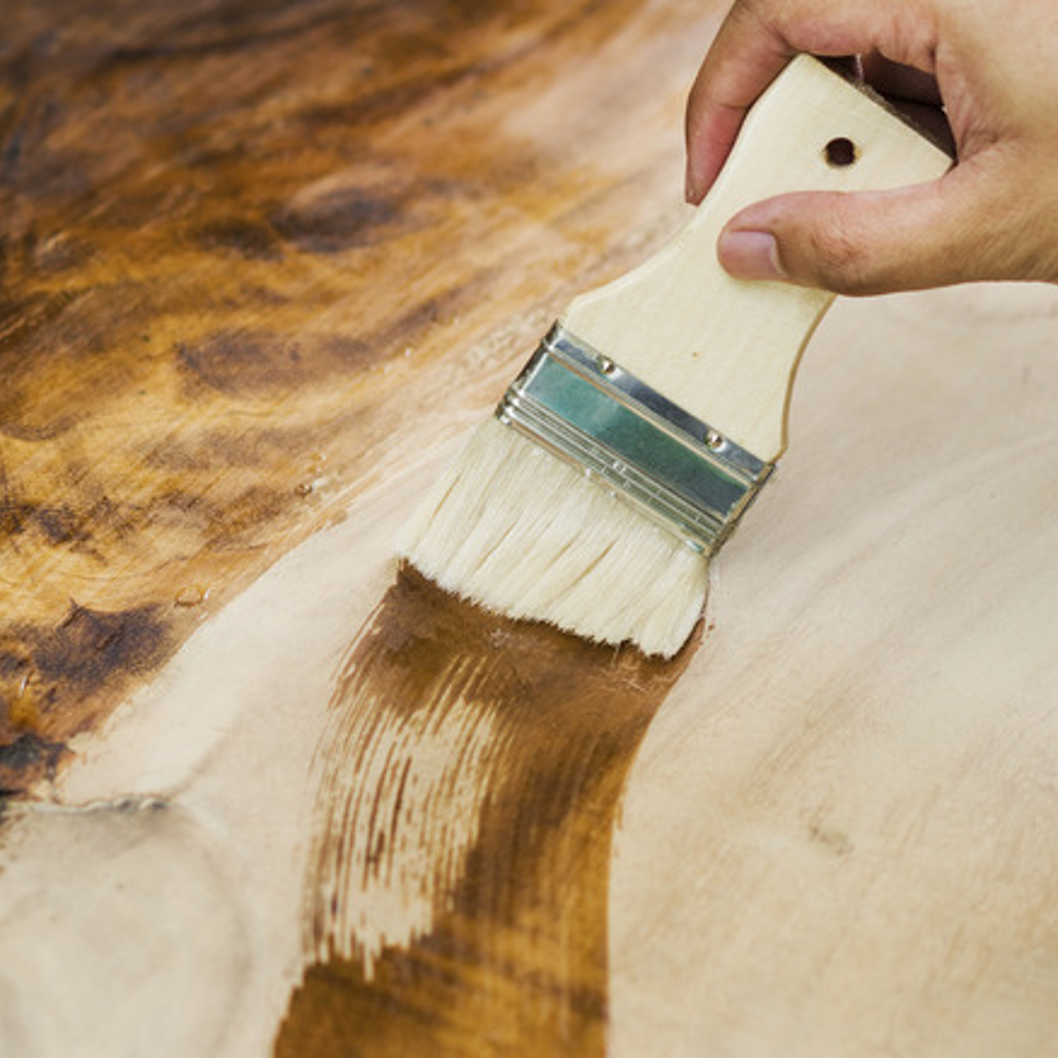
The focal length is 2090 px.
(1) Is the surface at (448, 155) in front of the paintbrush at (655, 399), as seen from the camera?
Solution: no
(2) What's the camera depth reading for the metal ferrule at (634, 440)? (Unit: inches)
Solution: 20.9 inches
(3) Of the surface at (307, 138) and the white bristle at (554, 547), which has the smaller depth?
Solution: the white bristle at (554, 547)
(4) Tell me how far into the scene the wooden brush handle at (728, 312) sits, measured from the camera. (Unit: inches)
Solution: 20.7 inches
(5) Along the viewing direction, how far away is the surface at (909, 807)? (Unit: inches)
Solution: 19.6 inches
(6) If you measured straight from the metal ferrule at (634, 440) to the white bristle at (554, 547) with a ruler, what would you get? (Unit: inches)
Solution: 1.3 inches
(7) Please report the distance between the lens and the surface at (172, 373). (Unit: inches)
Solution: 22.7 inches
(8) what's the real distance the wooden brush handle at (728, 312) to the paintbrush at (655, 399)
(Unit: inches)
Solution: 1.1 inches
